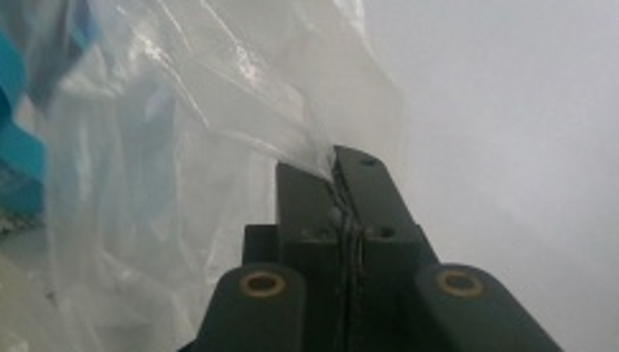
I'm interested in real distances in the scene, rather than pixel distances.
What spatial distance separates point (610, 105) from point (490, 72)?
4.0 centimetres

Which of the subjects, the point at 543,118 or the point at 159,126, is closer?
the point at 159,126

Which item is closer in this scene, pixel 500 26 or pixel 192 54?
pixel 192 54

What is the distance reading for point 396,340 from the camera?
0.258 ft

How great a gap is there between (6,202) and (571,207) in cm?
16.8

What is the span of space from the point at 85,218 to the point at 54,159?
1.7 centimetres

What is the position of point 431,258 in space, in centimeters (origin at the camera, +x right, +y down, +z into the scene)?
(1.8, 1.2, 8.2)

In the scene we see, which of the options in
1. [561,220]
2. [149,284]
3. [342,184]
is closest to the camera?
[342,184]

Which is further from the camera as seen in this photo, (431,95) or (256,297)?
(431,95)

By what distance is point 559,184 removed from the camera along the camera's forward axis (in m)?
0.17

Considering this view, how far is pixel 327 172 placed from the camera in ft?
0.34

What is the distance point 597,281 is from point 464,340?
0.12 m

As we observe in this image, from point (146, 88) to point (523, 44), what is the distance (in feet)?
0.43

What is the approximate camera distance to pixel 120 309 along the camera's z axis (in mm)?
139

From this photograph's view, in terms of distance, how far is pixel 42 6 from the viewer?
5.97 inches

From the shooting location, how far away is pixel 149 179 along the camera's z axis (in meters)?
0.15

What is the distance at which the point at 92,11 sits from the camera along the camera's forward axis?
0.16m

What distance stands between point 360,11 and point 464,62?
0.135ft

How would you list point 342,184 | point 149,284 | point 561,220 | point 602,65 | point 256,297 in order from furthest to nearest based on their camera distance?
point 602,65
point 561,220
point 149,284
point 342,184
point 256,297

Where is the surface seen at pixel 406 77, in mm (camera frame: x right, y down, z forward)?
(33, -34, 190)

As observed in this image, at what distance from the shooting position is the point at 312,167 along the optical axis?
4.19 inches

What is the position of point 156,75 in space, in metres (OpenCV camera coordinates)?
(-0.044, -0.029, 0.156)

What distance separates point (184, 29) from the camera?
0.16 meters
